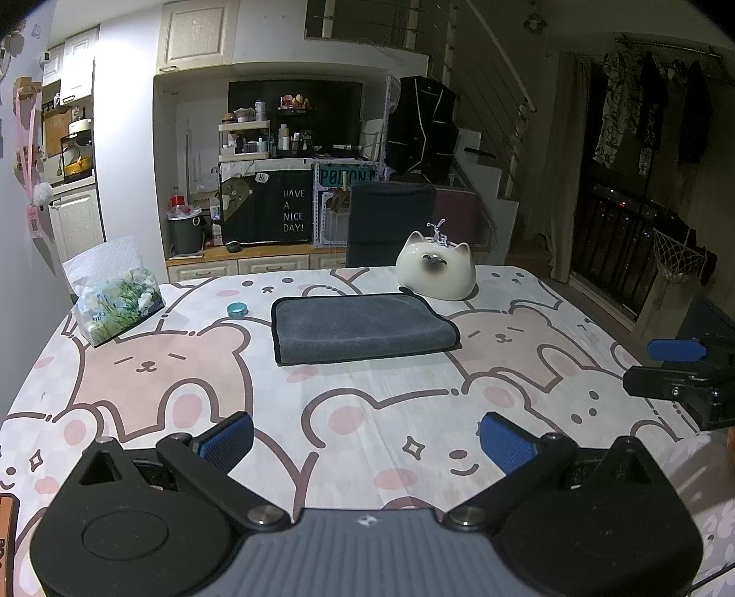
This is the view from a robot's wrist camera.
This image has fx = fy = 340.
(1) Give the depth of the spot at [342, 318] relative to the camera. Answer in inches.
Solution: 23.9 inches.
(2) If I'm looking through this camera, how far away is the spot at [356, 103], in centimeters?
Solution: 209.0 centimeters.
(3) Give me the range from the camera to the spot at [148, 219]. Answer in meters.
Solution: 1.788 meters.
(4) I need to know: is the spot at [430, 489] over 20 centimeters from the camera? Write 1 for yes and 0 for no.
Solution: 1
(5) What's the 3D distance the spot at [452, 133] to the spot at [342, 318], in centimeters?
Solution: 196.0 centimeters.
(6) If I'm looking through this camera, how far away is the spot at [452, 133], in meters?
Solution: 1.935 meters.
